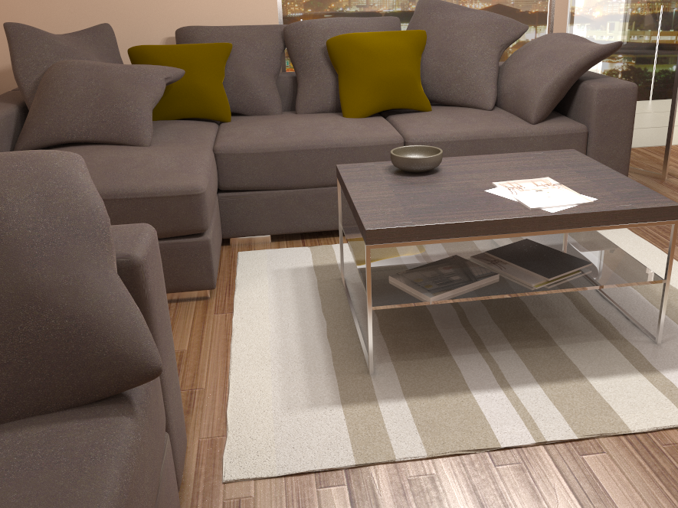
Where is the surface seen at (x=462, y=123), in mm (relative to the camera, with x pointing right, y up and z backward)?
(679, 720, -3708)

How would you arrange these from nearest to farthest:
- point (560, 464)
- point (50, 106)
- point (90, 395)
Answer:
point (90, 395), point (560, 464), point (50, 106)

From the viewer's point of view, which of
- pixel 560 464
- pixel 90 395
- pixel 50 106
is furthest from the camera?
pixel 50 106

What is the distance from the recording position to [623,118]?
12.0 feet

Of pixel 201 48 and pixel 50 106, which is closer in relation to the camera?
pixel 50 106

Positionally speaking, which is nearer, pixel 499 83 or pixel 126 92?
pixel 126 92

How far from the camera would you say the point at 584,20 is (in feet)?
15.6

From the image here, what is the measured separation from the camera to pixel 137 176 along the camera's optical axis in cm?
294

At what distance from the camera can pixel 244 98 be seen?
419 cm

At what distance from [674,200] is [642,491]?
2759 mm

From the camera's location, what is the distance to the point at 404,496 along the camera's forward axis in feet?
6.12

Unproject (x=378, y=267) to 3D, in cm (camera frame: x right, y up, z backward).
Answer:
(16, -5, -265)

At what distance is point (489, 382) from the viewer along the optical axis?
7.69 ft

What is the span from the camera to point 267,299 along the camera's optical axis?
119 inches

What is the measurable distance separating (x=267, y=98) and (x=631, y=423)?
2.90 meters

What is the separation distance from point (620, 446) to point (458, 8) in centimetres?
302

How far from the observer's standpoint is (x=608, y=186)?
2.55 m

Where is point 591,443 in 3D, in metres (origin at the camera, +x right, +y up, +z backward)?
(0.76, -0.57, -2.03)

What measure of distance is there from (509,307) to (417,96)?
5.44 ft

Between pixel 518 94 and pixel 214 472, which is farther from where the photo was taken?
pixel 518 94

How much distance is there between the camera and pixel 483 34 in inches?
157

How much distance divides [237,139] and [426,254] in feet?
4.42

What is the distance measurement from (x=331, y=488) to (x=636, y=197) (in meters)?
1.47
